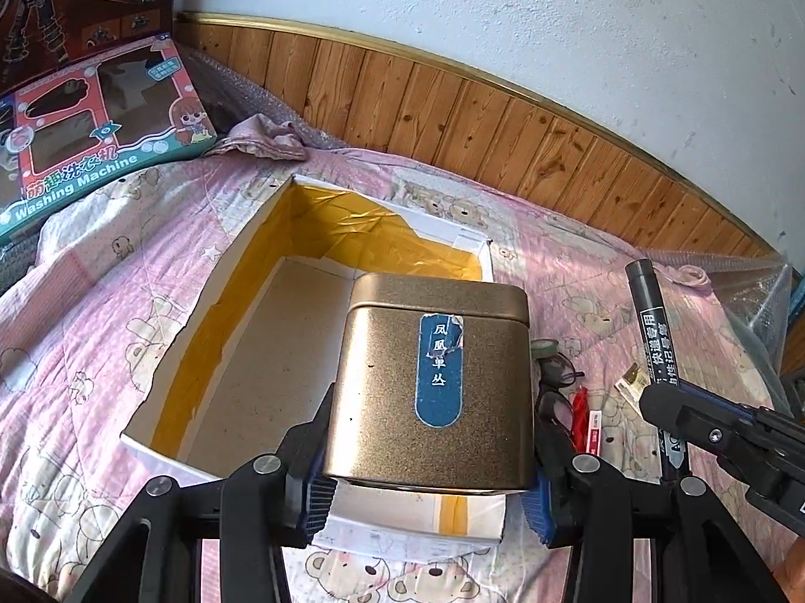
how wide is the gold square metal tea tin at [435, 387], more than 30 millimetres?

Yes

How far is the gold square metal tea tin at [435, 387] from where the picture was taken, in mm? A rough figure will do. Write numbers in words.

Seventy-nine millimetres

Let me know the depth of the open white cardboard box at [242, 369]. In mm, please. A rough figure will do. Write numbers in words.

Three hundred twenty-seven millimetres

